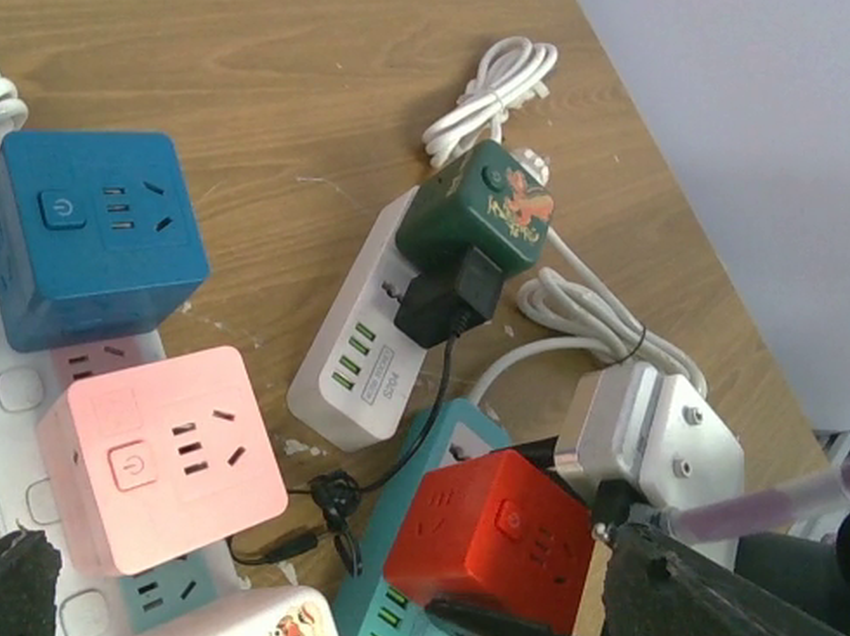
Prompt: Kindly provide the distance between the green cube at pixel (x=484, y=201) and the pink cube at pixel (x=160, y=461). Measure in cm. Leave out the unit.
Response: 20.9

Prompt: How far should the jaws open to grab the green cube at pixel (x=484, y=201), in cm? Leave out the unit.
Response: 7.5

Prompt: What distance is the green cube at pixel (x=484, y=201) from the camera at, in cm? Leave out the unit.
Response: 33.5

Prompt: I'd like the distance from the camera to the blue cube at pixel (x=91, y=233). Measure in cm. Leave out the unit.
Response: 22.0

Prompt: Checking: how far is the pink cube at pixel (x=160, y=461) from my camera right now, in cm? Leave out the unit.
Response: 20.5

